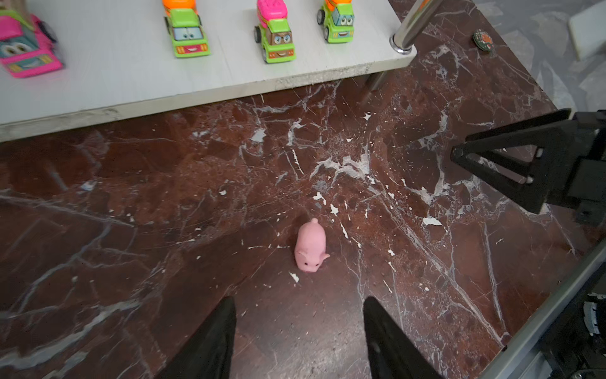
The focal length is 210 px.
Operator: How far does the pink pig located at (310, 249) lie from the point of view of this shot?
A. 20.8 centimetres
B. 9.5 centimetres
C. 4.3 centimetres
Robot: A.
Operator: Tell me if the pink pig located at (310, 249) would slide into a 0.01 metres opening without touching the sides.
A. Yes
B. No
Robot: B.
